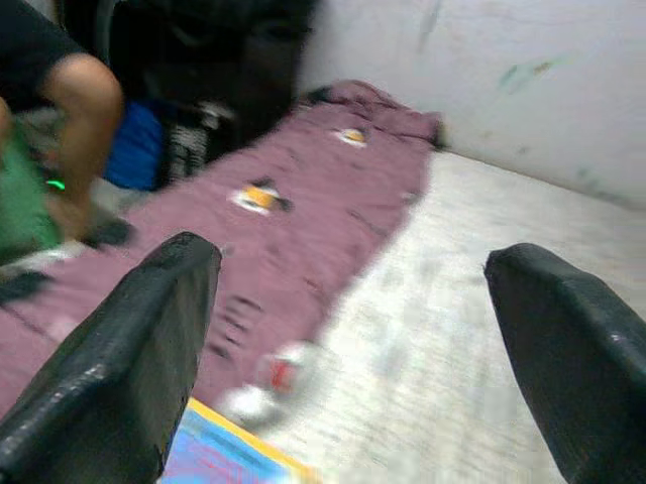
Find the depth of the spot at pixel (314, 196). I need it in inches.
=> 32.7 inches.
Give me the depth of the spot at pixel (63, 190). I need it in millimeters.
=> 991 millimeters.
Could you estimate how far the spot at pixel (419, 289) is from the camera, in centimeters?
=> 66.8 centimeters, roughly.
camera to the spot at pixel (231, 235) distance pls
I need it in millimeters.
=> The camera is 664 millimeters from the spot at pixel (231, 235).
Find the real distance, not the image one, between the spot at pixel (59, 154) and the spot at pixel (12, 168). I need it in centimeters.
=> approx 12.3 centimeters
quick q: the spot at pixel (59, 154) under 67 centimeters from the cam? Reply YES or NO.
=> NO
